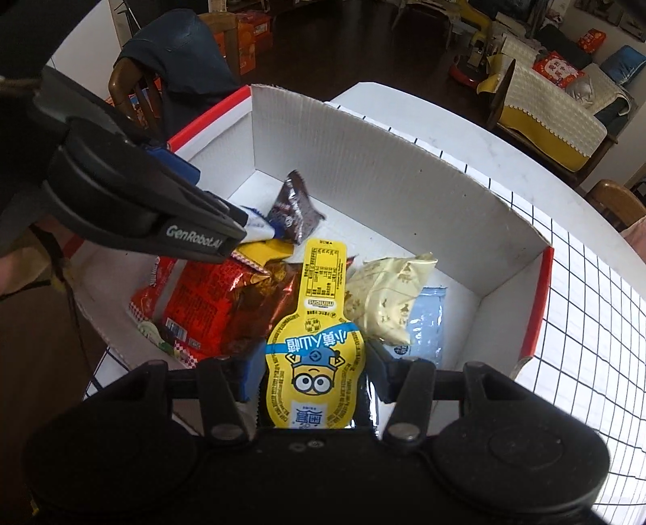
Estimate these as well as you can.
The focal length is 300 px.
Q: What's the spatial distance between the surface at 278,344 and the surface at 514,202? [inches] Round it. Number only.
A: 14
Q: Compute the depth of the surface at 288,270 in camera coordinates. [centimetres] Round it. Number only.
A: 19
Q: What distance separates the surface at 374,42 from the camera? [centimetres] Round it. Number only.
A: 197
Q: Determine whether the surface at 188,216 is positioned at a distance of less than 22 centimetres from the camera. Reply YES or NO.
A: YES
